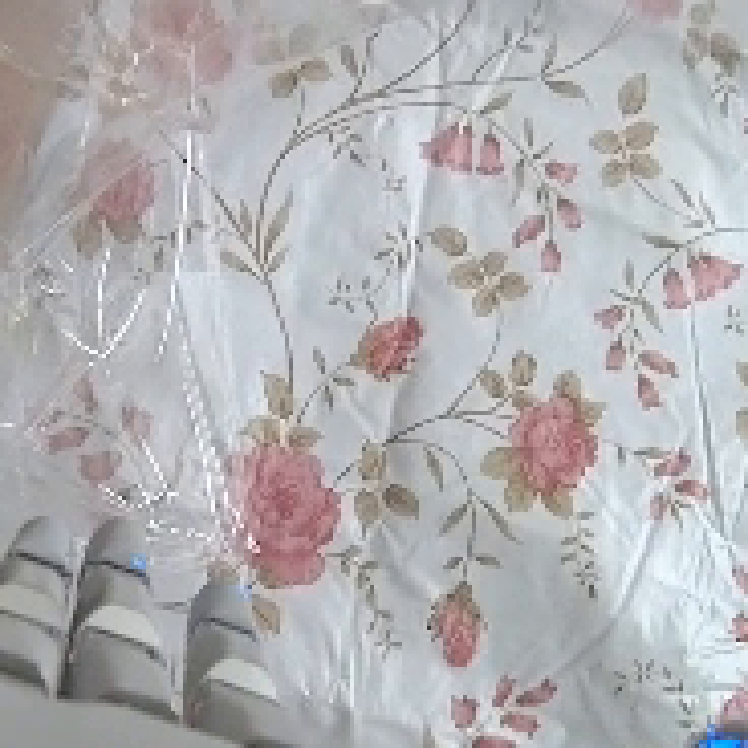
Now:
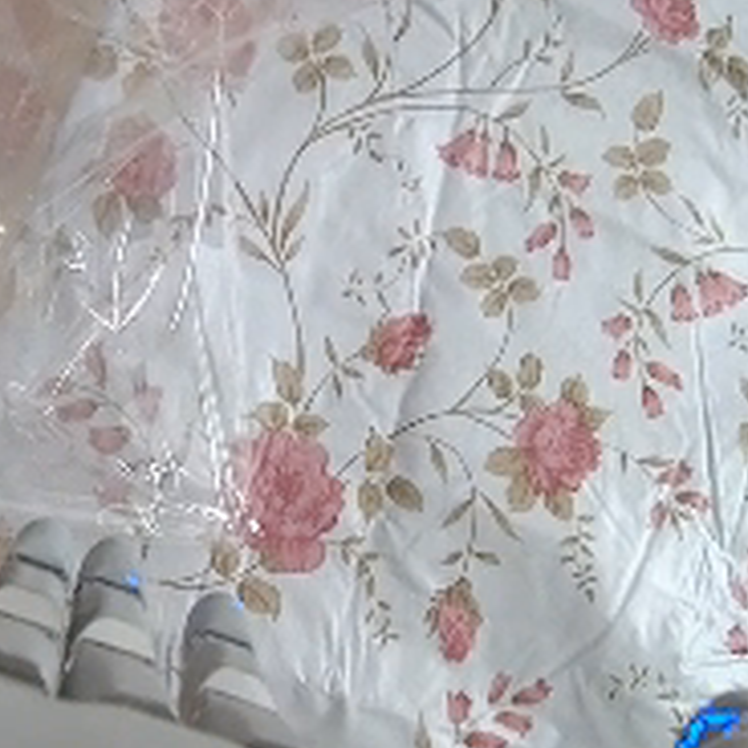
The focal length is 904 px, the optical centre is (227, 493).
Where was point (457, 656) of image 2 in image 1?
[461, 661]
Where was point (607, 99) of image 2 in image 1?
[591, 85]
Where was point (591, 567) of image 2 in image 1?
[592, 564]
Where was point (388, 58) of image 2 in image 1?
[366, 57]
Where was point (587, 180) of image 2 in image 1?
[574, 169]
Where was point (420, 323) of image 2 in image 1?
[411, 326]
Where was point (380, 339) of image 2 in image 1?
[370, 345]
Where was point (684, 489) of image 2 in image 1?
[683, 479]
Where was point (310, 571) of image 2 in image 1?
[310, 584]
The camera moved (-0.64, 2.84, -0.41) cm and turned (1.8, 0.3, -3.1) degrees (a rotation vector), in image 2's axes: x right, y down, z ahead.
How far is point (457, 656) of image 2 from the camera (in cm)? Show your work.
Same point in image 1: (461, 661)
Lens distortion: small, but non-square pixels can throw off triangulation
Depth ≈ 56.5 cm
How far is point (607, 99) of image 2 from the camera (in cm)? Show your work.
Same point in image 1: (591, 85)
Lens distortion: small, but non-square pixels can throw off triangulation
Depth ≈ 59.9 cm
